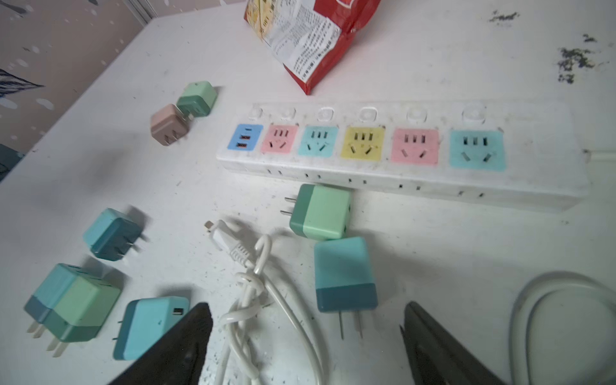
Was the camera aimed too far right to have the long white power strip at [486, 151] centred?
no

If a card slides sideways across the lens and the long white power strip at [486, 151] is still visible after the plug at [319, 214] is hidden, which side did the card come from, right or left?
left

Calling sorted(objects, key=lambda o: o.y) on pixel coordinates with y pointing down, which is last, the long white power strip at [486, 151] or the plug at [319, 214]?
the plug

